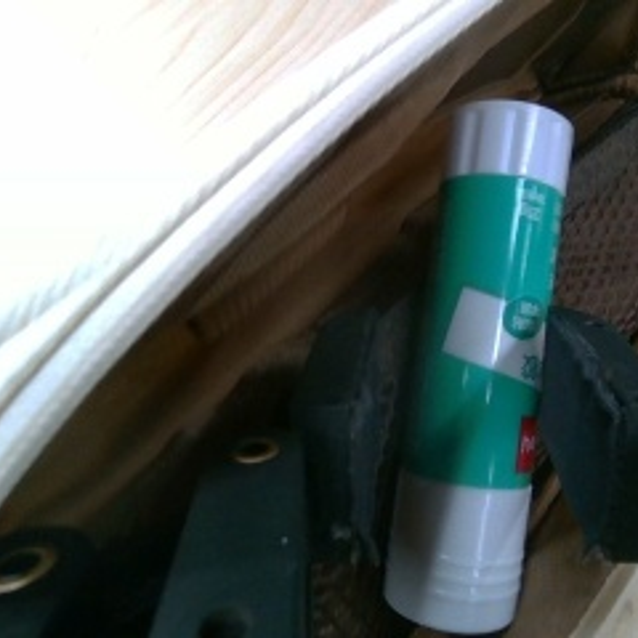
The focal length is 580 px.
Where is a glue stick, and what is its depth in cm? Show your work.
Location: (461, 517)
Opposite edges: (419, 359), (538, 373)
Size in the image = sqrt((538 - 419)**2 + (373 - 359)**2) = 120 px
Physical size ~ 2.1 cm
Depth = focal length * physical size / size in the image = 580 * 2.1 / 120 = 10.2 cm
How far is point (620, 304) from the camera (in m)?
0.14
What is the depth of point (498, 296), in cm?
9.8
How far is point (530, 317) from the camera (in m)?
0.10
